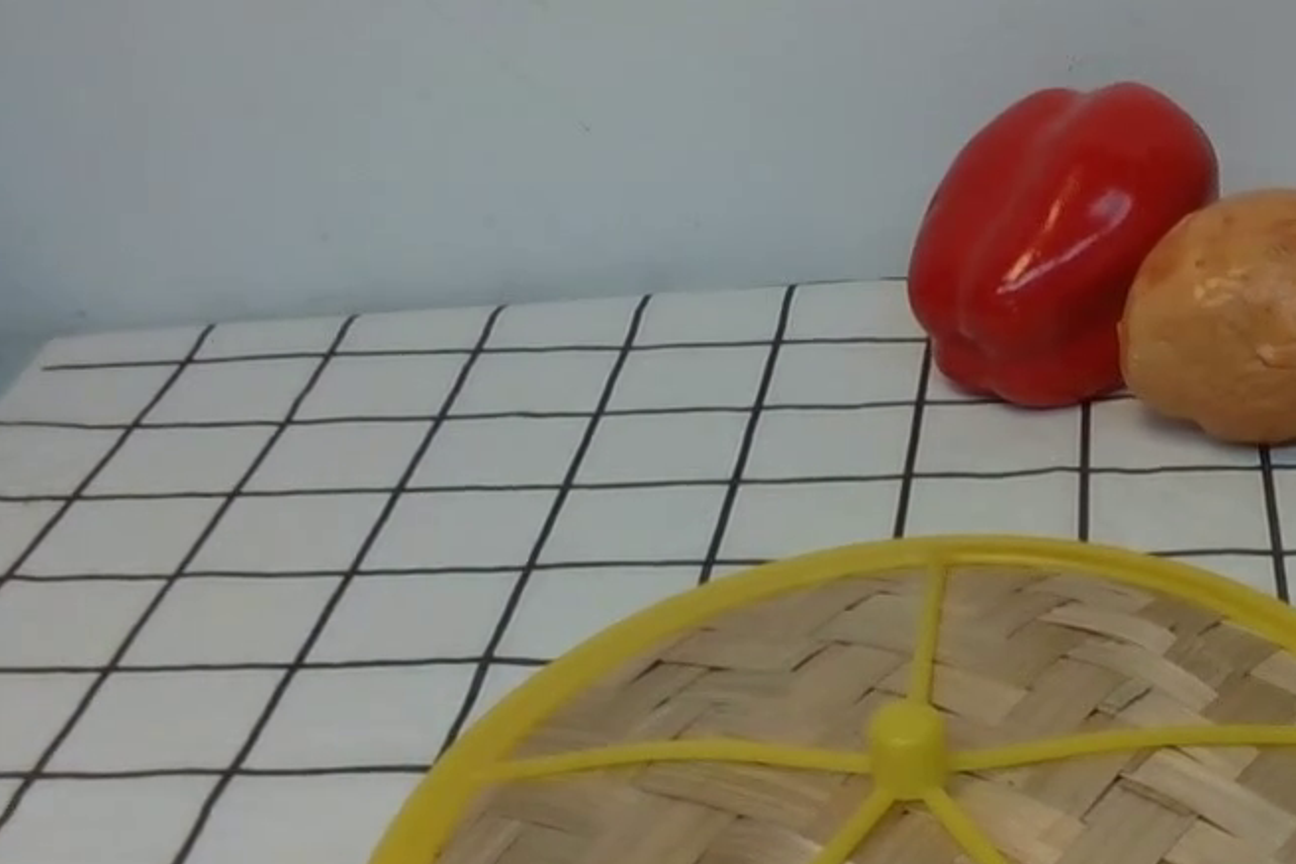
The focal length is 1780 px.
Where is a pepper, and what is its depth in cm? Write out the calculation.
Location: (1079, 176)
Edge pixels: (976, 392), (1130, 84)
Size in pixels = √((1130 − 976)² + (392 − 84)²) = 344 px
Real size ≈ 9.0 cm
Depth = focal length × real size / size in pixels = 1780 × 9.0 / 344 = 46.6 cm
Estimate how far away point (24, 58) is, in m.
0.522
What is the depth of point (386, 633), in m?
0.429
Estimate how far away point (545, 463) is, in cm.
49.1
